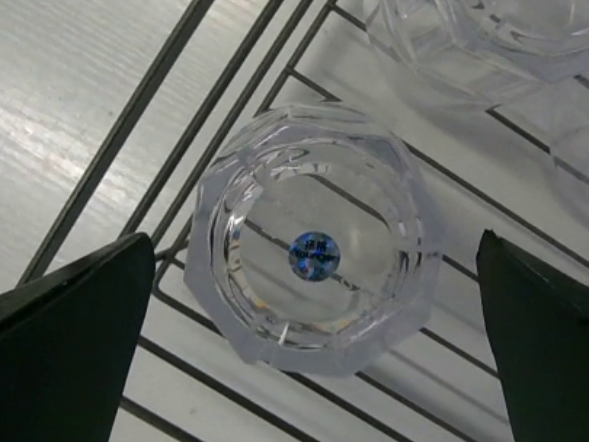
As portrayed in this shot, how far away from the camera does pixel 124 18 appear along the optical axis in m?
0.24

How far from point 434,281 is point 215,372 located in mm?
153

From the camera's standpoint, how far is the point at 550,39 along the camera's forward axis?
136mm

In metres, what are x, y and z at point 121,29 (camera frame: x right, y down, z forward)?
(-0.074, -0.082, 0.244)

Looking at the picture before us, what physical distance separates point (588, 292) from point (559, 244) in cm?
16.3

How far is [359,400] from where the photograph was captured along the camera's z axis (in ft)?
0.88

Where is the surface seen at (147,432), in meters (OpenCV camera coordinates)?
(-0.068, 0.098, 0.277)

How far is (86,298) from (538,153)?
0.20m

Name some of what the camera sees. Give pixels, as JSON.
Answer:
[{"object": "clear tumbler", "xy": [313, 239]}]

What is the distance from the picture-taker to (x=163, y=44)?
0.798 feet

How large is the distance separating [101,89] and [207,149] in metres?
0.05

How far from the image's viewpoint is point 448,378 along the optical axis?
0.870 ft

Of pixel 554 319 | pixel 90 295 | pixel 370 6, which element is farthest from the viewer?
pixel 370 6

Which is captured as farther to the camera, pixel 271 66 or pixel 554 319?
pixel 271 66

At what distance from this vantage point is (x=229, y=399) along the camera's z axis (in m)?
0.27

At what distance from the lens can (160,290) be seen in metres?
0.26

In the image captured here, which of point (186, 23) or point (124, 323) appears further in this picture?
point (186, 23)

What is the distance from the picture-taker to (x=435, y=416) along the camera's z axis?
0.882 ft
